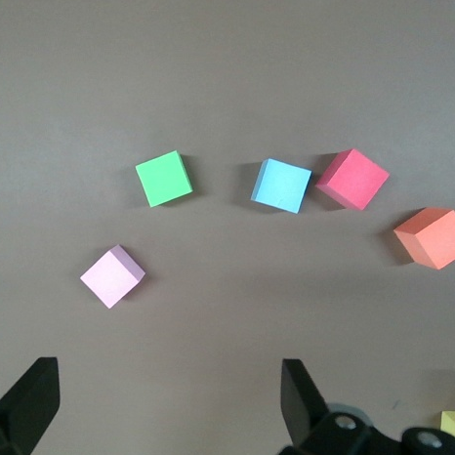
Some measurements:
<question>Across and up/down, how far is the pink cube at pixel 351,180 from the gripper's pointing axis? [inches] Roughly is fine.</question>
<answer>In gripper coordinates, pointing the fingers straight at the pink cube at pixel 351,180 calls for a shift of 9 inches right and 4 inches up.</answer>
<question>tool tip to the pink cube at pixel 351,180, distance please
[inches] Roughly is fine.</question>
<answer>About 17 inches from the pink cube at pixel 351,180.</answer>
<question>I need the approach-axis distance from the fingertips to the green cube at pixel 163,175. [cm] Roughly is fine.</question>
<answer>36 centimetres or so.</answer>
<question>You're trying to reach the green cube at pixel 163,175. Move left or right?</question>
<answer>Pretty sure it's left.</answer>
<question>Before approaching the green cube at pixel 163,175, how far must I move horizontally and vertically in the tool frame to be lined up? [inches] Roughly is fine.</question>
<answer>To line the gripper up with the green cube at pixel 163,175 in its own frame, it should move 1 inch to the left and 5 inches up.</answer>
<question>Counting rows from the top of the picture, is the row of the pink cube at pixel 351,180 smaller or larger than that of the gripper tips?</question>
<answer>The row number is smaller for the pink cube at pixel 351,180.</answer>
